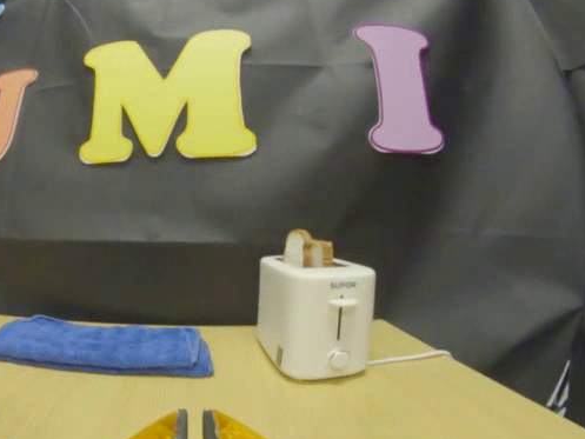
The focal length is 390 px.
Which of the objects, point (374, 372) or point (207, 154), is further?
point (207, 154)

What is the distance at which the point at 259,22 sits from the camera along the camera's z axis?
2.352 feet

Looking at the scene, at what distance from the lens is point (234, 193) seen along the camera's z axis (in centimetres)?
67.7

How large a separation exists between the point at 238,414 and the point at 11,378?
11.86 inches

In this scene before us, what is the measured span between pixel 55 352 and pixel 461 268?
71.6 centimetres

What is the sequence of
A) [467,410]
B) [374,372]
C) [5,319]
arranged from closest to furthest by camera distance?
[467,410]
[374,372]
[5,319]

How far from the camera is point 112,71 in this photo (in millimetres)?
691

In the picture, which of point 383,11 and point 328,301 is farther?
point 383,11

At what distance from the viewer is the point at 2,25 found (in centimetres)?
70.3

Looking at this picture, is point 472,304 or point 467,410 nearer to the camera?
point 467,410

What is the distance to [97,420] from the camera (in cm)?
29.2

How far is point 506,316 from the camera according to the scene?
2.182 ft

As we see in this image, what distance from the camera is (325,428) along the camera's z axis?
32.5 cm

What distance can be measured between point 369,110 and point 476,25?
402 millimetres

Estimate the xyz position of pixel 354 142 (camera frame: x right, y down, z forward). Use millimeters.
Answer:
(119, -158, 679)

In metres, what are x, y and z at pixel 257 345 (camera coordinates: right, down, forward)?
(-0.052, 0.235, 0.590)

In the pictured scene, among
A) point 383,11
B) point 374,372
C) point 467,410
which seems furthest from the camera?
point 383,11

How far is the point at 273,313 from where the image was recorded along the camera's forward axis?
1.734ft

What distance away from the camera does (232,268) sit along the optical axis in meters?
0.68

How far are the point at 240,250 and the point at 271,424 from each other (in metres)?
0.39

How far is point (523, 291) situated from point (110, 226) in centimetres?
83.9

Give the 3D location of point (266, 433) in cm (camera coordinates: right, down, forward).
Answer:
(-1.3, 23.3, 31.2)

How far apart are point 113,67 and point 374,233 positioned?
0.66 metres
